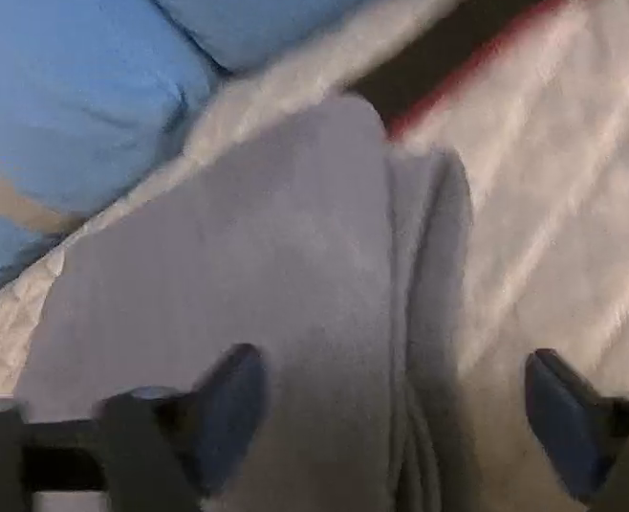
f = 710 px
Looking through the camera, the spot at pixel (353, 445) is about 18.3cm away.
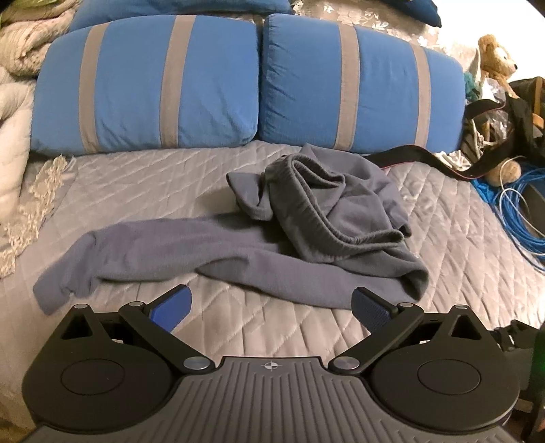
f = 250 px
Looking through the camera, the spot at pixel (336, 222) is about 29.7cm away.
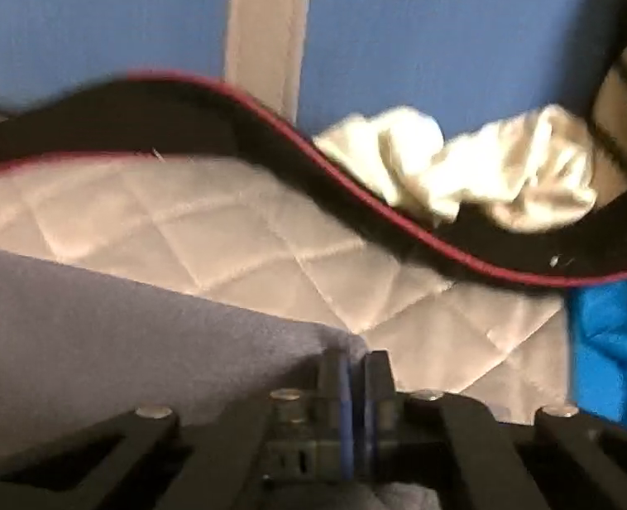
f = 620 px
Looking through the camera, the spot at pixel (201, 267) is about 25.2cm away.
